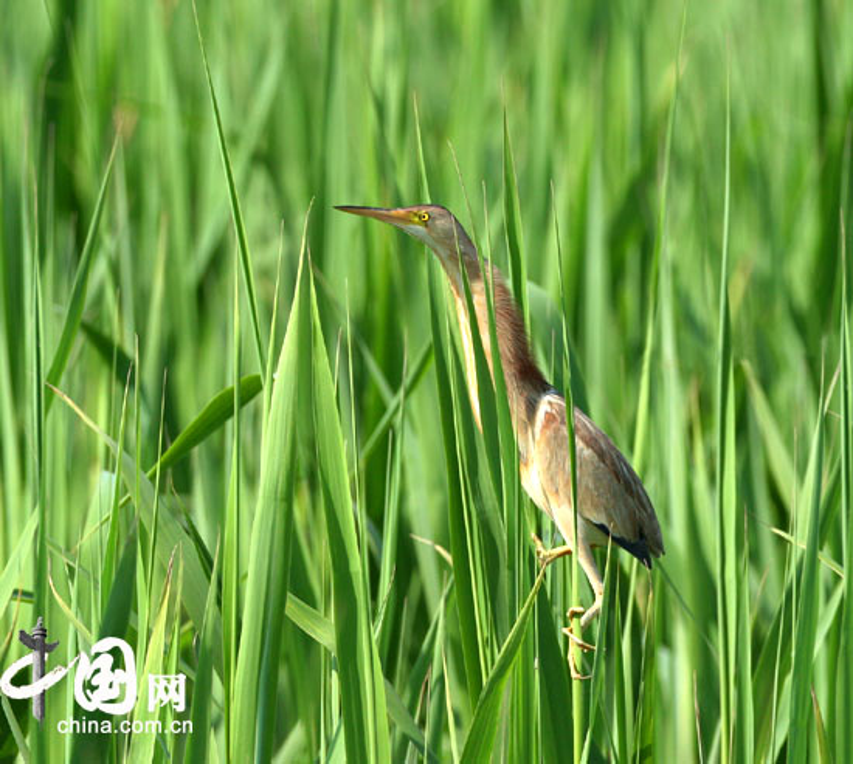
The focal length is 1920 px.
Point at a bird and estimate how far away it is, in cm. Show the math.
Location: (540, 419)
Endpoints: (419, 205), (591, 646)
Size in pixels = √((591 − 419)² + (646 − 205)²) = 473 px
True size ≈ 33.5 cm
Depth = focal length × true size / size in pixels = 1920 × 33.5 / 473 = 136.0 cm
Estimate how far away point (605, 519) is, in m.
1.348
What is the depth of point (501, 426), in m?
1.090
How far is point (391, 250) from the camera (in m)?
1.724
